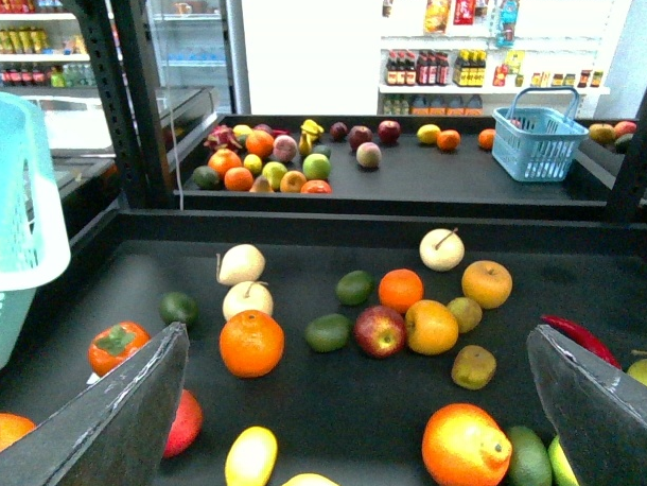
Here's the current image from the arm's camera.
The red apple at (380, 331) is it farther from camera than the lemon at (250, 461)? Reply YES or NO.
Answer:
YES
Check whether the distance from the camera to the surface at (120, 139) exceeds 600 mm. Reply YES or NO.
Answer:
YES
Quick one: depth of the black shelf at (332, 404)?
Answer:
Somewhere near 609 mm.
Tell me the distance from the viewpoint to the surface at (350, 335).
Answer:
It's about 725 mm away.
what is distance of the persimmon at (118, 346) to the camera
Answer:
Around 608 mm.
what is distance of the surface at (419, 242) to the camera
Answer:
983 mm, roughly.
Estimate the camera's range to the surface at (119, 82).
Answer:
Roughly 858 mm from the viewpoint.
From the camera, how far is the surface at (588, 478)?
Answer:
The camera is 81 mm from the surface at (588, 478).
